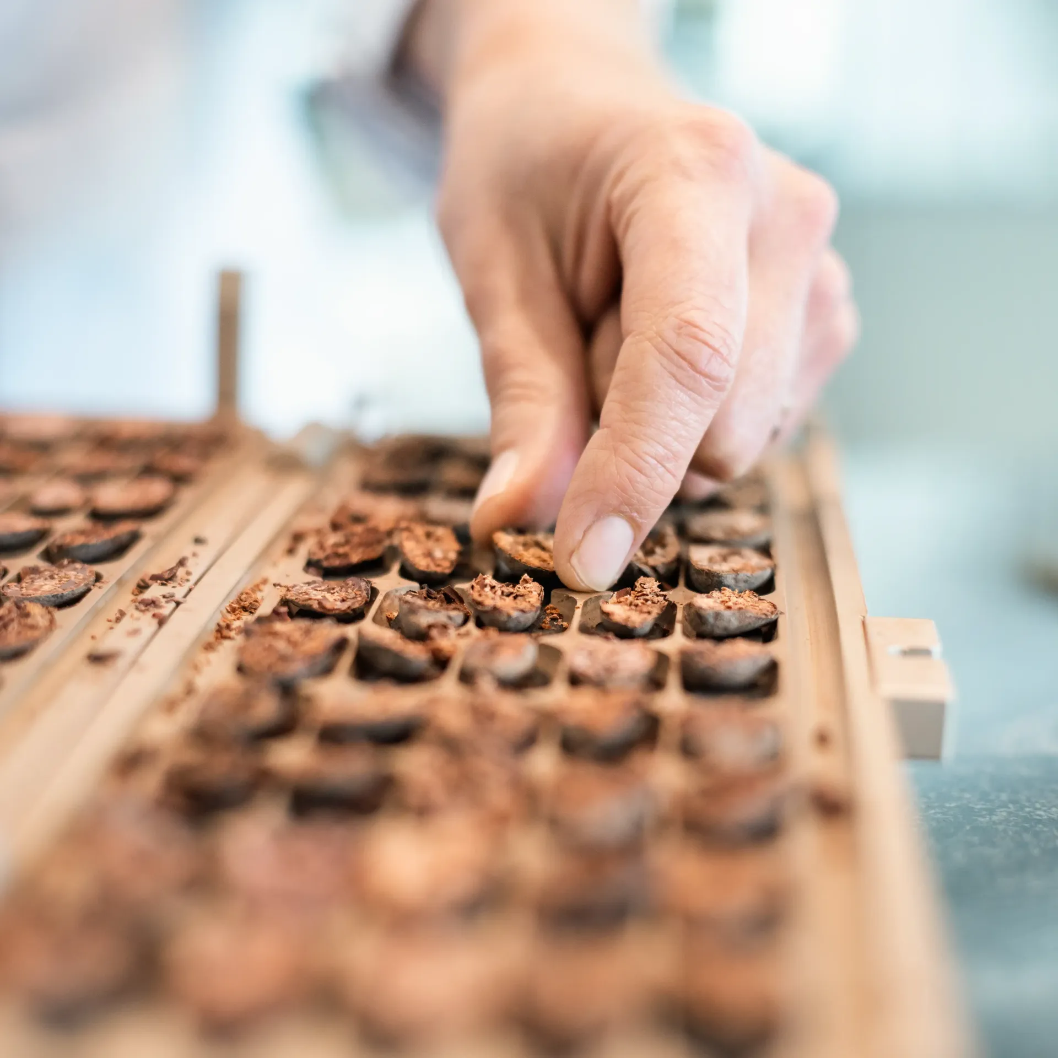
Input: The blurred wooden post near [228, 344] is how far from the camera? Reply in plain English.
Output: The blurred wooden post near [228, 344] is at a depth of 0.44 metres.
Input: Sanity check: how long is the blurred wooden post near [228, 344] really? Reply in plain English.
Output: A ruler laid along the blurred wooden post near [228, 344] would read about 0.04 metres.
